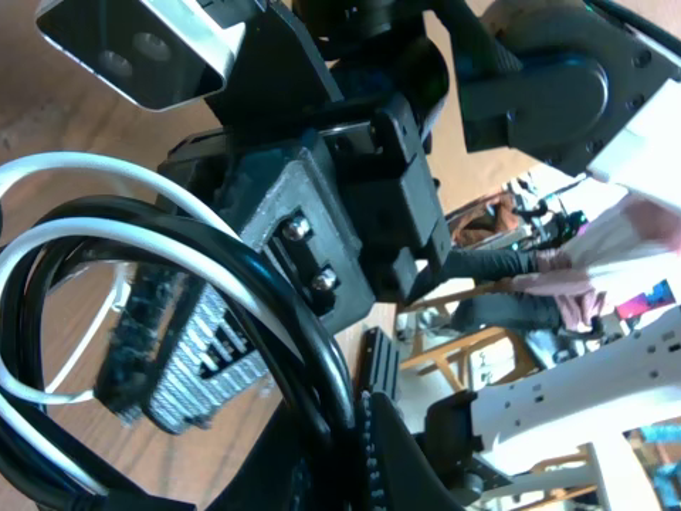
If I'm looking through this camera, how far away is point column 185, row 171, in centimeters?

15.1 cm.

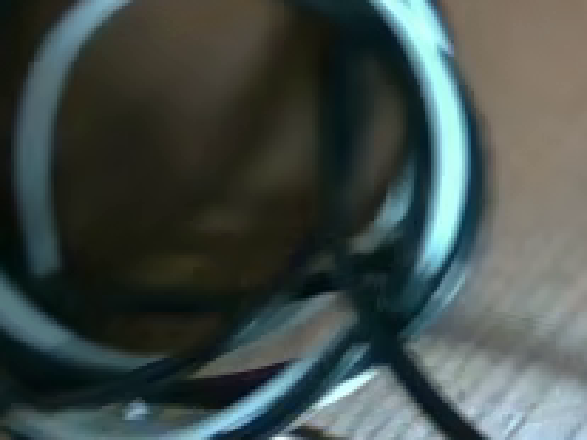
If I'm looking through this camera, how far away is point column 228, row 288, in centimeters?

17.5 cm.

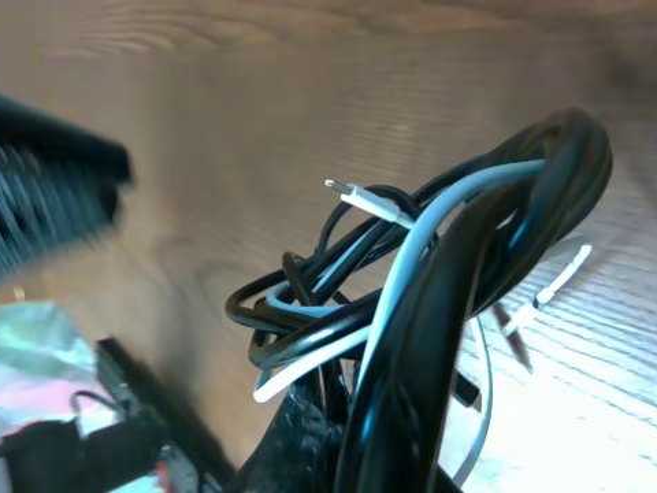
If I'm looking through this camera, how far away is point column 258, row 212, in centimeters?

36.3 cm.

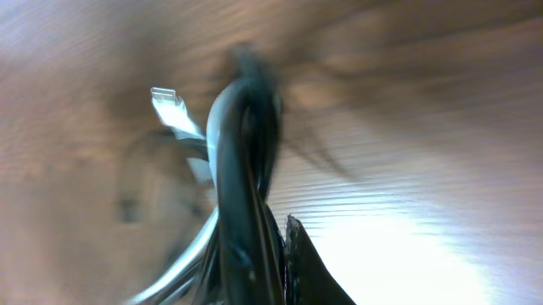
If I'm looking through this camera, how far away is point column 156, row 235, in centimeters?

26.5 cm.

